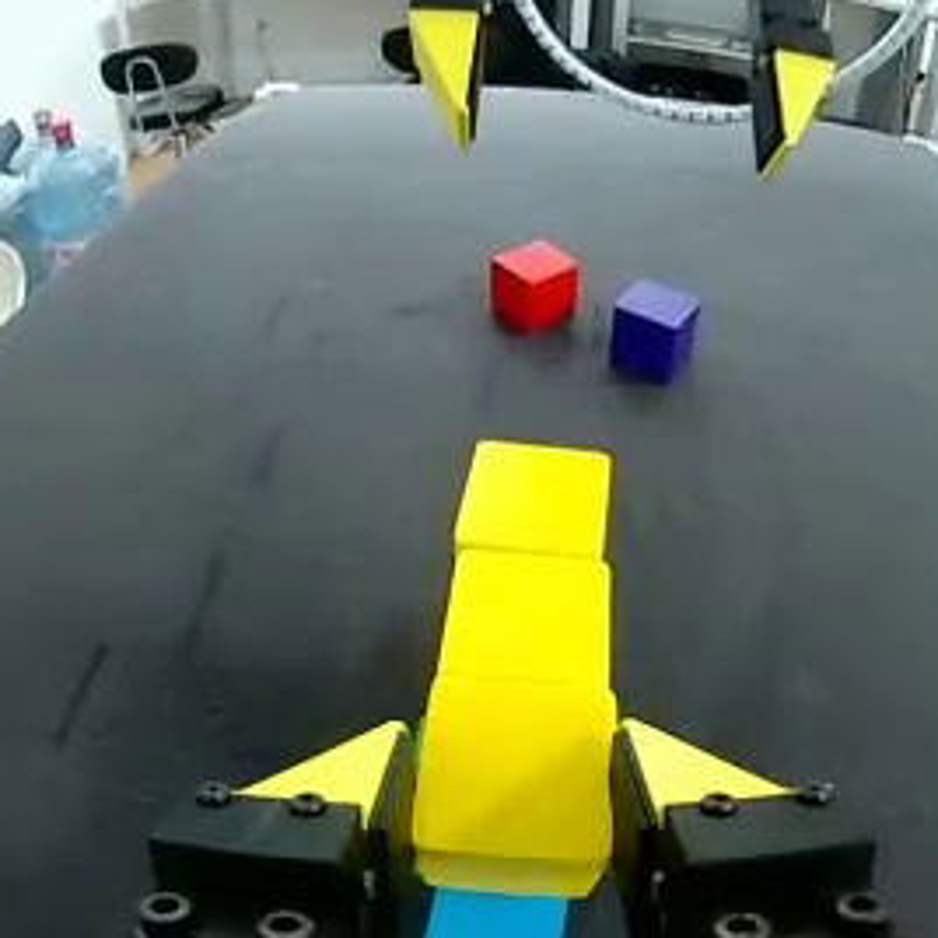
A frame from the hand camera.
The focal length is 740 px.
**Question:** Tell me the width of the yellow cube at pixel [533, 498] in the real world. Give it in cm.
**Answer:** 3.0cm

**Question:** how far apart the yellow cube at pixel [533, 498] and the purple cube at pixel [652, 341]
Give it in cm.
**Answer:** 18.1cm

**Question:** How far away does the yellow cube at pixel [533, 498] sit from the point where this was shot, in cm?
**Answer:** 15.7cm

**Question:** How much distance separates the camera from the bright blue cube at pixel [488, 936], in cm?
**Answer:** 14.0cm

